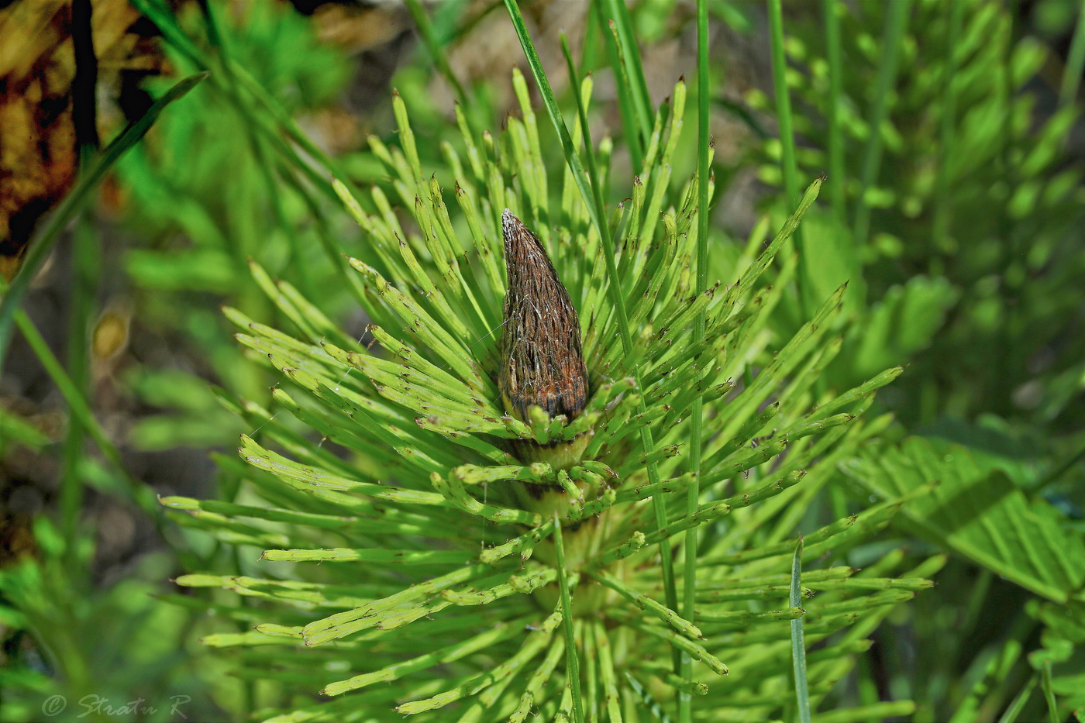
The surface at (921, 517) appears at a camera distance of 26.4 cm.
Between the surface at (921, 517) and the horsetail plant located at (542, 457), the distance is 9.3 cm.
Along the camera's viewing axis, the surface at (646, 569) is 25.0 cm out.
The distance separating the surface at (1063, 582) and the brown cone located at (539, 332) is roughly 13.2 cm.
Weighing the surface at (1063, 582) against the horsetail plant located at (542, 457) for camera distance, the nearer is the horsetail plant located at (542, 457).
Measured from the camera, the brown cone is 21.0 cm away.
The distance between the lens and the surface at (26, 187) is 25.1 cm.
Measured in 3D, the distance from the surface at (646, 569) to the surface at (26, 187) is 14.7 cm.
